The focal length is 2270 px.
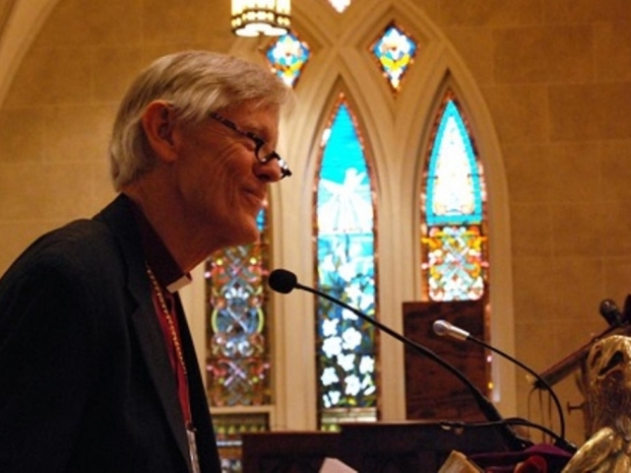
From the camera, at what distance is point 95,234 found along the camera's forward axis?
3083 millimetres

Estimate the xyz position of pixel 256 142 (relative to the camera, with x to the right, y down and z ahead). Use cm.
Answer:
(-9, -14, 339)

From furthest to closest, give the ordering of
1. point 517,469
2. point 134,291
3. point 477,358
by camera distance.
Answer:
point 477,358 > point 517,469 > point 134,291

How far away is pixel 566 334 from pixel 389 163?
1606mm

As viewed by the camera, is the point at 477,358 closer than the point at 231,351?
Yes

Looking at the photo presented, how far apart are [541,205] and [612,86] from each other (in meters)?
0.85

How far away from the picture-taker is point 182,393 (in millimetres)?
3329

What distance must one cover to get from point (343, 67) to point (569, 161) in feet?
5.34

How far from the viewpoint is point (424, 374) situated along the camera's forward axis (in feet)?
40.3

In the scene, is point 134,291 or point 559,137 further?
point 559,137

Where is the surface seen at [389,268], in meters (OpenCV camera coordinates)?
(0.46, 0.20, 14.20)

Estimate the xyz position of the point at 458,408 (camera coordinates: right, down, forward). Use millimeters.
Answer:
(761, 915, 12085)

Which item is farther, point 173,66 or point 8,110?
point 8,110

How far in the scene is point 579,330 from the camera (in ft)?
44.6

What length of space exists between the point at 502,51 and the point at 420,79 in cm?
58

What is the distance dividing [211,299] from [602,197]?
8.44 feet

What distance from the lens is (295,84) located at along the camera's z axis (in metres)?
14.5

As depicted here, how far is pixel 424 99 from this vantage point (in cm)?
1425

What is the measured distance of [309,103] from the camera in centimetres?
1438

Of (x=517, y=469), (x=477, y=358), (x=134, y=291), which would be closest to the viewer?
(x=134, y=291)

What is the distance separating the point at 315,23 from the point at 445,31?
0.90 metres

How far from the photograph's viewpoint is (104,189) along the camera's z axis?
14391mm

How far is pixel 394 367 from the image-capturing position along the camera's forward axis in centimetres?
1410
